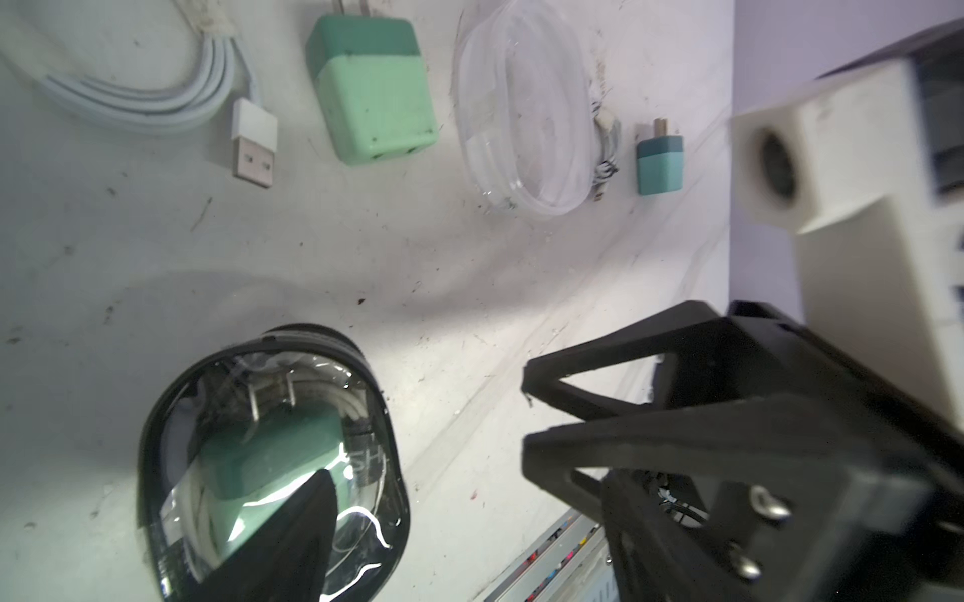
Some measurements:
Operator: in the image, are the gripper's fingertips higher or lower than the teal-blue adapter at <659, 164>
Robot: lower
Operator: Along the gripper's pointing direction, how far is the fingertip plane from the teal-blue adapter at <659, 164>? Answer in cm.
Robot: 25.9 centimeters
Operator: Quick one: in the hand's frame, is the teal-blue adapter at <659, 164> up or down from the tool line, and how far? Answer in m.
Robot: 0.050 meters up
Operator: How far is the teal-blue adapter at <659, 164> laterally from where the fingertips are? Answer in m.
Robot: 0.166 meters to the right
